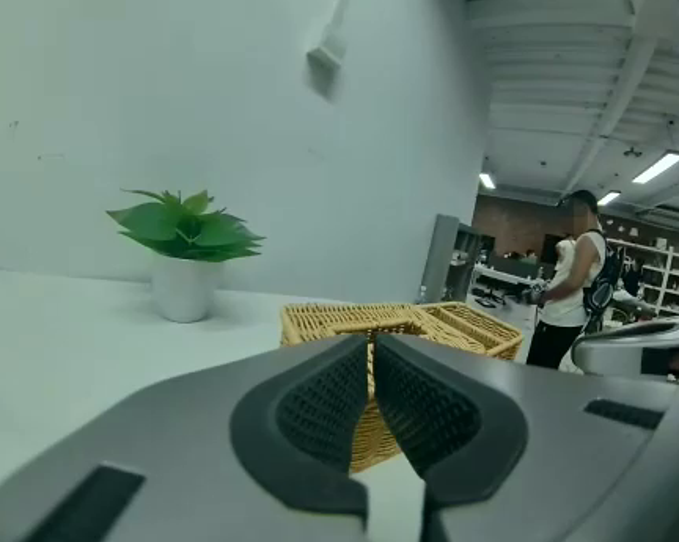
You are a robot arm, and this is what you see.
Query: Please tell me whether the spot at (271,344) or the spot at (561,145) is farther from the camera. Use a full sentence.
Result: Between the spot at (561,145) and the spot at (271,344), the one that lies farther from the camera is the spot at (561,145).
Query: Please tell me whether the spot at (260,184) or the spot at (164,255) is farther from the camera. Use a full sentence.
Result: Between the spot at (164,255) and the spot at (260,184), the one that lies farther from the camera is the spot at (260,184).
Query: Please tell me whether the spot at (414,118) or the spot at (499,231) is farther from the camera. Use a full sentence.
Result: Between the spot at (499,231) and the spot at (414,118), the one that lies farther from the camera is the spot at (499,231).
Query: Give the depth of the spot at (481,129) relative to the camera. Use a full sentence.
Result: The distance from the camera to the spot at (481,129) is 160 cm.
